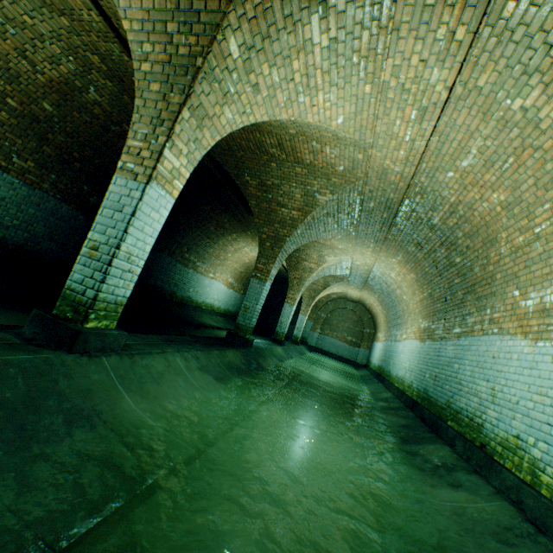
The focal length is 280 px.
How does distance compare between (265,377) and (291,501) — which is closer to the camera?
(291,501)

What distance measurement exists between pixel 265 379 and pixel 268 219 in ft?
13.5

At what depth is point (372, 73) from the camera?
3590mm

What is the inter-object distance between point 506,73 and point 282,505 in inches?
189

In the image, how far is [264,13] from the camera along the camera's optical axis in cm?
278

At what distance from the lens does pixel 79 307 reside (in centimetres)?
275

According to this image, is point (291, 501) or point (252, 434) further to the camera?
point (252, 434)

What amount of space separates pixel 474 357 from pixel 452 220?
8.46 ft

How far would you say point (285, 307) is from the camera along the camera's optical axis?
40.9 feet

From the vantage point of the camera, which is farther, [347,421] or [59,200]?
[59,200]

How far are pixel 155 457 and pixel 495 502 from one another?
341 centimetres

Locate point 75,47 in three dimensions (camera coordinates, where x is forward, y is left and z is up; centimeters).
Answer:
(496, 361, 410)

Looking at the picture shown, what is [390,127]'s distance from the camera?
4215mm

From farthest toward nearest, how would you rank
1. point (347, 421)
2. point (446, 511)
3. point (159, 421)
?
point (347, 421) → point (446, 511) → point (159, 421)

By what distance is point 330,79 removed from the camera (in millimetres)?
3678

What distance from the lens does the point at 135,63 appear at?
121 inches

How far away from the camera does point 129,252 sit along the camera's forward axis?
296 centimetres

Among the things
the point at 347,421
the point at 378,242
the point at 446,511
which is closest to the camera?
the point at 446,511

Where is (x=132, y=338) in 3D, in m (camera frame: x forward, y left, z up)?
(3.97, 2.06, -0.89)

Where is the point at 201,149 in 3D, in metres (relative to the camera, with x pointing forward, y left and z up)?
(3.43, 0.93, 1.57)

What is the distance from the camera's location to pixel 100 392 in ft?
8.02

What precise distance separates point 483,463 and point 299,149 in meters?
5.88

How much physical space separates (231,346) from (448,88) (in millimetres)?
5955
